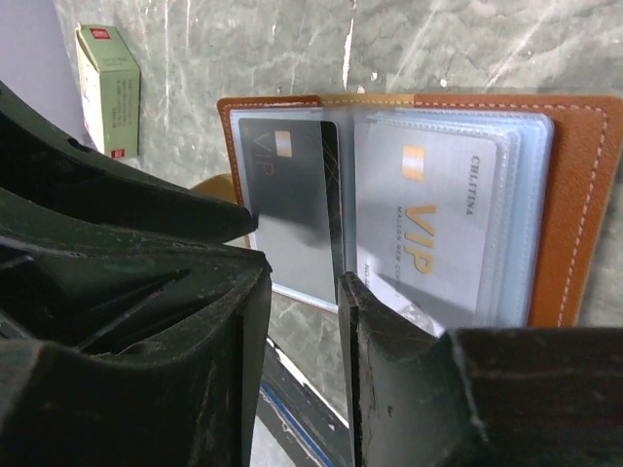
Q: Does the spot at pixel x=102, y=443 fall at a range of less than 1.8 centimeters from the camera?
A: No
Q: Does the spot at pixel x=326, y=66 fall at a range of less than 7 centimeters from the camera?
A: No
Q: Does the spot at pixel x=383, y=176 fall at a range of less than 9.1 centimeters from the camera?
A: No
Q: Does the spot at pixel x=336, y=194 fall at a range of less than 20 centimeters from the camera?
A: Yes
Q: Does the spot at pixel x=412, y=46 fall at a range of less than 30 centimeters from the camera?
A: Yes
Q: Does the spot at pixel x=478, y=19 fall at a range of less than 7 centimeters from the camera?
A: No
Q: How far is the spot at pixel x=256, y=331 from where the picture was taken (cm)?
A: 12.8 centimeters
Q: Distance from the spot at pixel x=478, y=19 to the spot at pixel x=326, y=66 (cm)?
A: 6.5 centimeters
